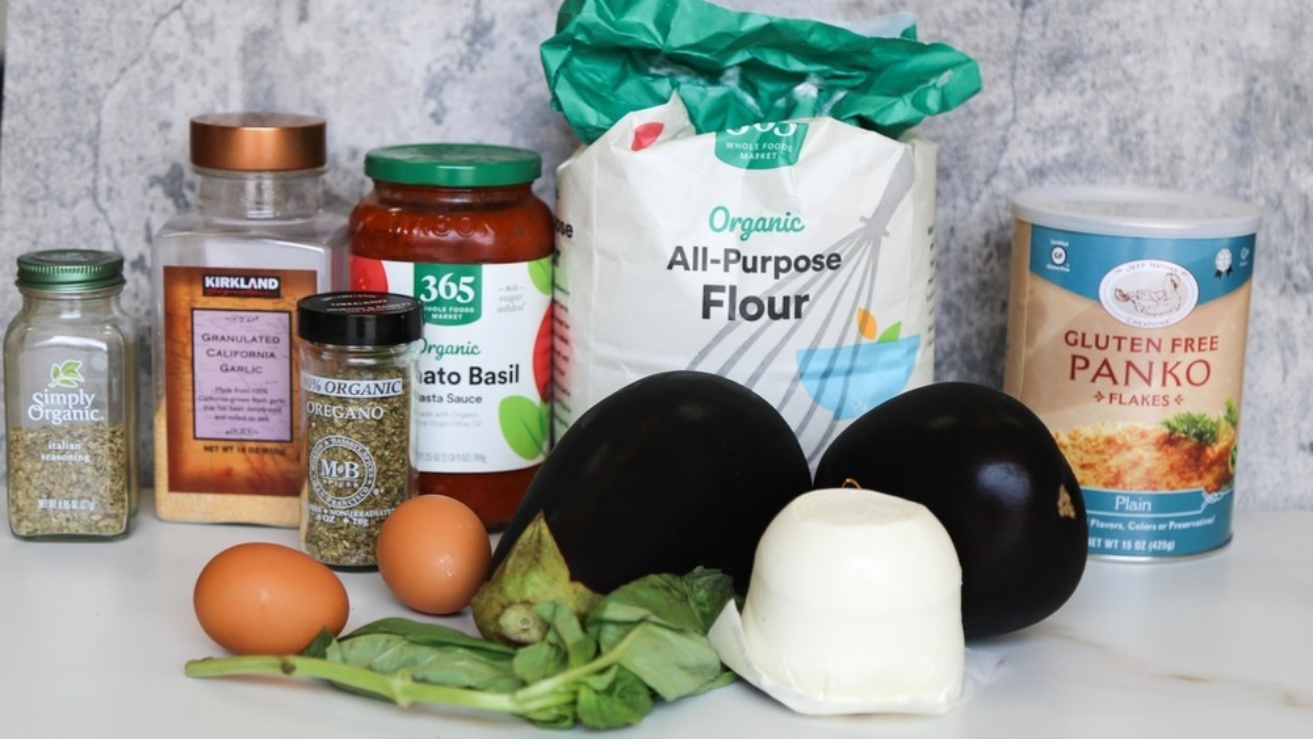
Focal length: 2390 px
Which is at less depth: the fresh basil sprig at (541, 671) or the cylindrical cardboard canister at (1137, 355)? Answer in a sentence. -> Out of the fresh basil sprig at (541, 671) and the cylindrical cardboard canister at (1137, 355), closest to the camera is the fresh basil sprig.
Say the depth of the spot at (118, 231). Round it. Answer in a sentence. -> From where the picture was taken, the spot at (118, 231) is about 105 cm away.
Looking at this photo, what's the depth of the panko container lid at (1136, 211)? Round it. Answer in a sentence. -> Looking through the camera, the panko container lid at (1136, 211) is about 97 cm away.
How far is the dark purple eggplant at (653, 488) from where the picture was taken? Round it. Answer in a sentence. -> Along the camera's viewing axis, the dark purple eggplant at (653, 488) is 87 cm out.
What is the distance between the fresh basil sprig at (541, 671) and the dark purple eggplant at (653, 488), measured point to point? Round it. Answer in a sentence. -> Taking depth into account, the fresh basil sprig at (541, 671) and the dark purple eggplant at (653, 488) are 9 cm apart.
